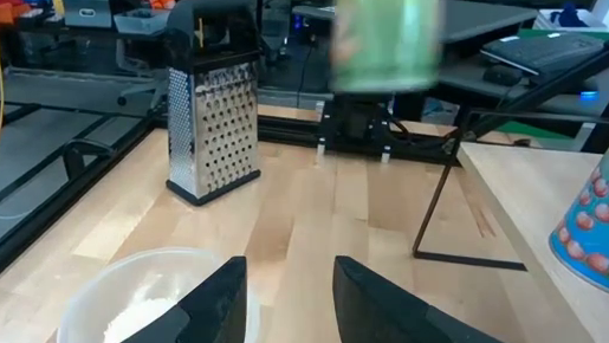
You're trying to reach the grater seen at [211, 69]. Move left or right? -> Left.
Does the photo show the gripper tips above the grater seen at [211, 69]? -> No.
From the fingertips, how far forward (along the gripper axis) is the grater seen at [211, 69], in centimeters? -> ~37.2 cm.
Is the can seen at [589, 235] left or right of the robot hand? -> Right.
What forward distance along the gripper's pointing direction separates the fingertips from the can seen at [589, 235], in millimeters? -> ~96 mm.
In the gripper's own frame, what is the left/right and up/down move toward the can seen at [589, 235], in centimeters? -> Right by 17.7 cm and down by 3.3 cm.
